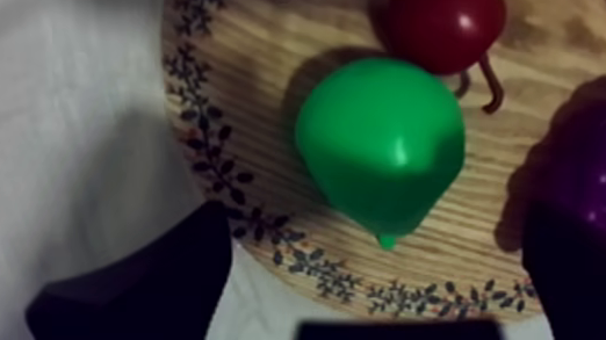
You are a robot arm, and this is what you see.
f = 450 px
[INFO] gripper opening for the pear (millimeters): 64
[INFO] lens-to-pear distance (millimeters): 161
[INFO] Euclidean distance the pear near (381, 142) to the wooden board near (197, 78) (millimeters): 97
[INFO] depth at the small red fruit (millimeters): 169
